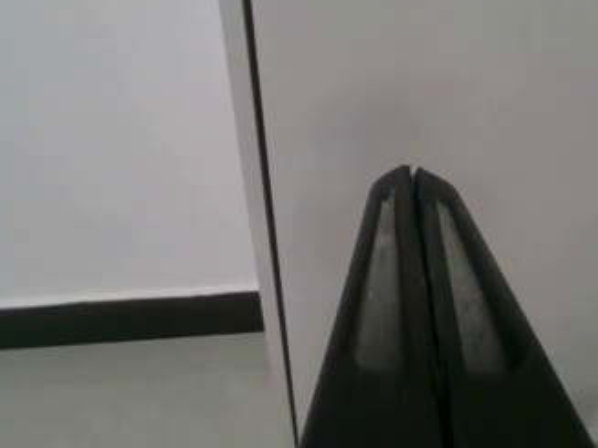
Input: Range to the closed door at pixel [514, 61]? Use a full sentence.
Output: The scene depth at the closed door at pixel [514, 61] is 23.6 cm.
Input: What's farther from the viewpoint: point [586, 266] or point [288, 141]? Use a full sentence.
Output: Out of point [586, 266] and point [288, 141], the one further from the camera is point [586, 266].
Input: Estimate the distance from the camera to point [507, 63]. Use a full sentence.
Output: The distance from the camera to point [507, 63] is 23.6 cm.
